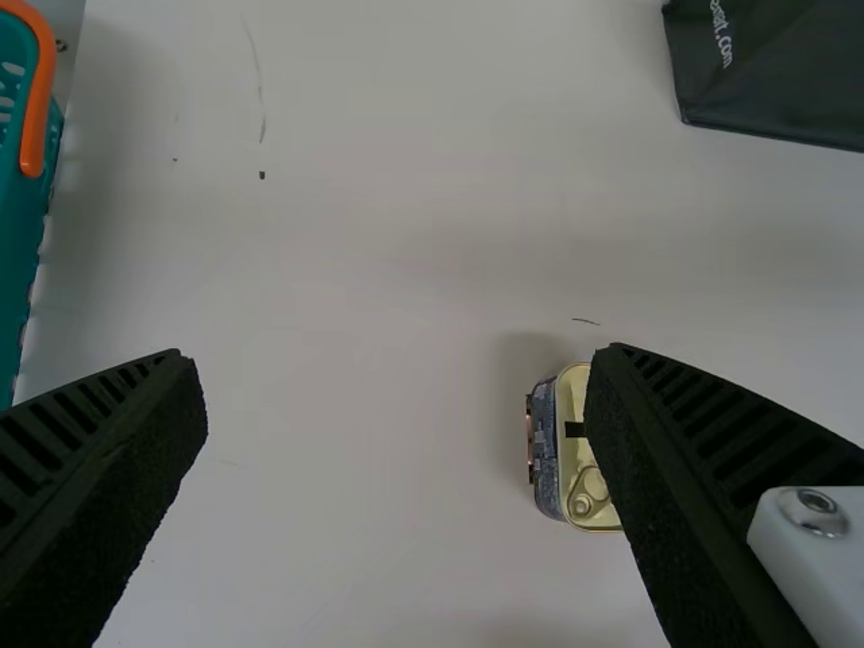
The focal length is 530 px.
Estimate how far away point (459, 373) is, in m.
0.36
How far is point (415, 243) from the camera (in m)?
0.38
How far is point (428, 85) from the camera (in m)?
0.42
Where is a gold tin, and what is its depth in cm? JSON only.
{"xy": [574, 452], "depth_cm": 31.2}
